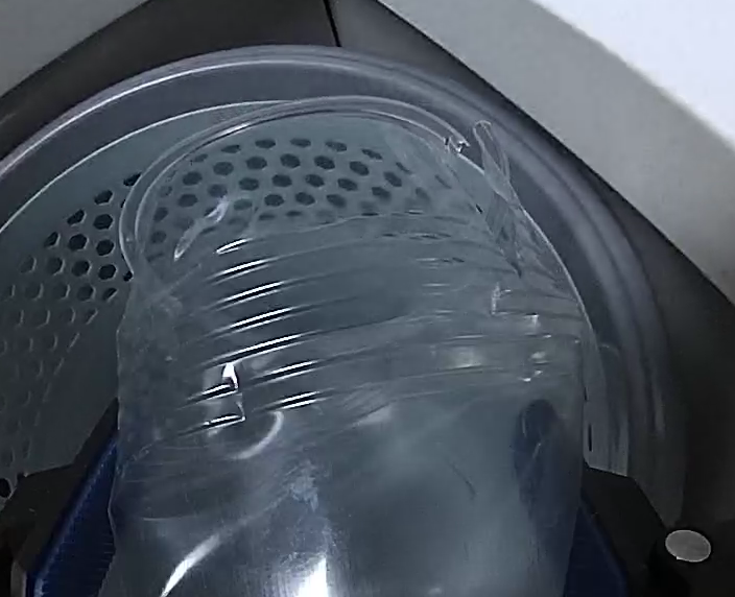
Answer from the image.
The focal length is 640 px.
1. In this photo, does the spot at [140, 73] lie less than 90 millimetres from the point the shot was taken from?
No.
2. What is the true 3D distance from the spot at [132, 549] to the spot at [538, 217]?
132 millimetres.
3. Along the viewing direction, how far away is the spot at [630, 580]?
73 millimetres.
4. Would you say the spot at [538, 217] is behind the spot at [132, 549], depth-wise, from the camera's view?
Yes.
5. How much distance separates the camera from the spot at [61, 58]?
203 millimetres.
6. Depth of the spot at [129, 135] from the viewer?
230 millimetres.
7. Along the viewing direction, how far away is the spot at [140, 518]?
91 millimetres.
